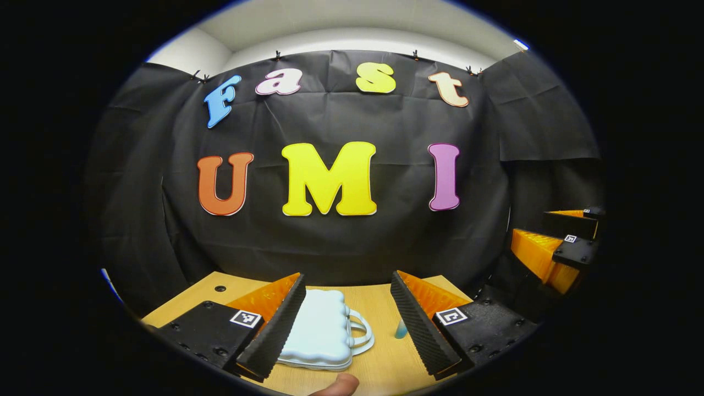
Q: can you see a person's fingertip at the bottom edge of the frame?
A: Yes, a fingertip is poking in at the bottom edge.
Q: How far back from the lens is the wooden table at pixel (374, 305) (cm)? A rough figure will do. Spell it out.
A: forty-nine centimetres
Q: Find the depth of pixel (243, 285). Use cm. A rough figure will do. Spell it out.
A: fifty-three centimetres
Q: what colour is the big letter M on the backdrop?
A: bright yellow
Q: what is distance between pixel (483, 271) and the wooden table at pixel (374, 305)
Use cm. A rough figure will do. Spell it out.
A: sixty-one centimetres
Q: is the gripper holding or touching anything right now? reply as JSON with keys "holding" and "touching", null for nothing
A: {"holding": null, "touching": null}
